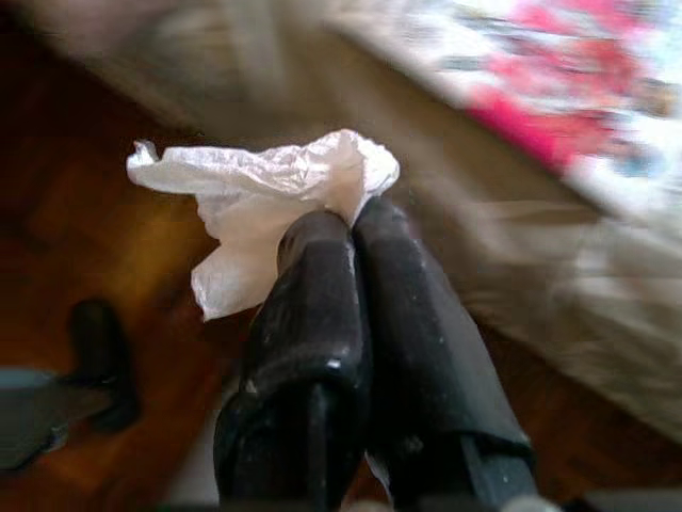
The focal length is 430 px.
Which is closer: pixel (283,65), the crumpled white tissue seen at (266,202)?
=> the crumpled white tissue seen at (266,202)
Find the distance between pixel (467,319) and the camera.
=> 6.2 cm
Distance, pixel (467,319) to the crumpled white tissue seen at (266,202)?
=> 5.6 cm
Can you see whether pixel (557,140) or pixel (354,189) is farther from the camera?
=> pixel (557,140)
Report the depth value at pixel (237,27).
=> 24.6 cm
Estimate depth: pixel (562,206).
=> 25.6 cm
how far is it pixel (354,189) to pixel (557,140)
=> 19.2 cm
